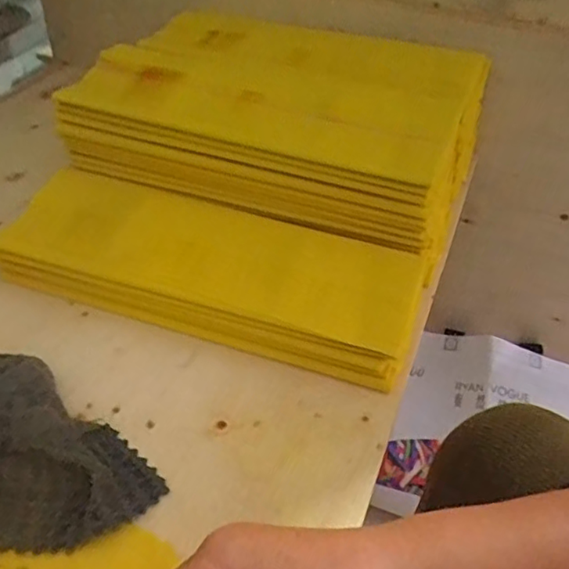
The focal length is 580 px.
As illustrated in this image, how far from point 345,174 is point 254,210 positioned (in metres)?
0.102

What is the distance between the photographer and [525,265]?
0.845 meters

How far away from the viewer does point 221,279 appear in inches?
18.89

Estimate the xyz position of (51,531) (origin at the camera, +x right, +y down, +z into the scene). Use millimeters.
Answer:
(-148, 156, 364)

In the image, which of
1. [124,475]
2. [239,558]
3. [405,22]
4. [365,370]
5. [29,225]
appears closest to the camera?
[239,558]

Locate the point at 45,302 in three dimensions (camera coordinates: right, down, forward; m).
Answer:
(-0.214, 0.016, 0.521)

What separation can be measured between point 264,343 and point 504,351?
0.508 metres

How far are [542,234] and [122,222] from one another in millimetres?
567

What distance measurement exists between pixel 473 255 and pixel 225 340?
507mm

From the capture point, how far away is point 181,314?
1.582 feet

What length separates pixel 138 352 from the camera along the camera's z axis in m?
0.476

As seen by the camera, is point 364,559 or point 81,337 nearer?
point 364,559

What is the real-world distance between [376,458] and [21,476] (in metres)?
0.243

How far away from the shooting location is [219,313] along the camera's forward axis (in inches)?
18.36

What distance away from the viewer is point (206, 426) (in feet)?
1.404

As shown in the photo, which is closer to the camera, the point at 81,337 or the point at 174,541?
the point at 174,541

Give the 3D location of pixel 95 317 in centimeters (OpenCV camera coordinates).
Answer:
(-16.4, 2.9, 50.5)

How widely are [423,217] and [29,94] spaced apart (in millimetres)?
599

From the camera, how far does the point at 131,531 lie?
1.202ft

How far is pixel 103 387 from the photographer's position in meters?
0.447

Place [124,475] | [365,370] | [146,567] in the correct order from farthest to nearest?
[365,370] → [124,475] → [146,567]

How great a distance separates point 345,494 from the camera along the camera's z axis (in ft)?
1.282

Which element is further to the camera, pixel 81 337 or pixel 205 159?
pixel 205 159
